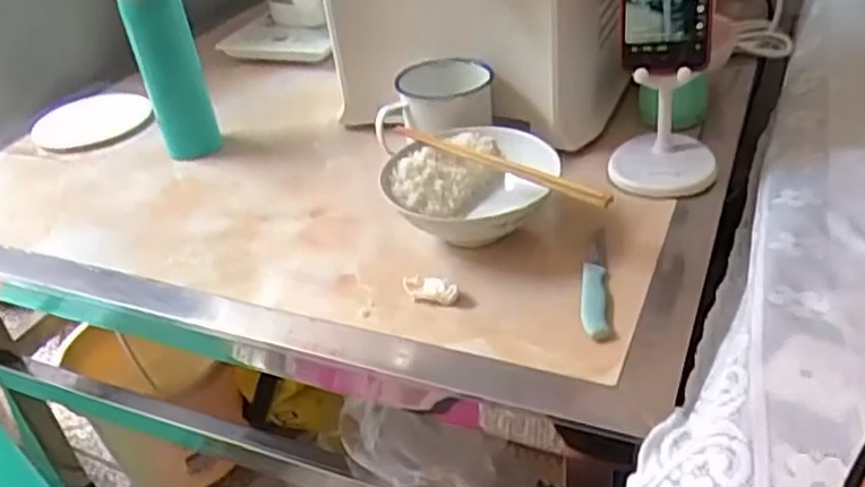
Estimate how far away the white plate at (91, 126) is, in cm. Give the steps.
Edge pixels: (29, 137), (152, 106)
True span across the view: about 15.3 cm
Span in the image = sqrt((152 - 29)^2 + (137 - 106)^2) = 127 px
Focal length: about 750 px
Depth = focal length * true span / span in the image = 750 * 15.3 / 127 = 90.4 cm
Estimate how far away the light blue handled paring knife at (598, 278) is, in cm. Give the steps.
Edge pixels: (596, 231), (606, 341)
True span across the view: about 8.8 cm
Span in the image = sqrt((606 - 596)^2 + (341 - 231)^2) = 110 px
Depth = focal length * true span / span in the image = 750 * 8.8 / 110 = 60.0 cm
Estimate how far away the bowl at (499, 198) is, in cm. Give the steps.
Edge pixels: (391, 204), (557, 153)
True span across the view: about 15.2 cm
Span in the image = sqrt((557 - 391)^2 + (204 - 153)^2) = 174 px
Depth = focal length * true span / span in the image = 750 * 15.2 / 174 = 65.5 cm
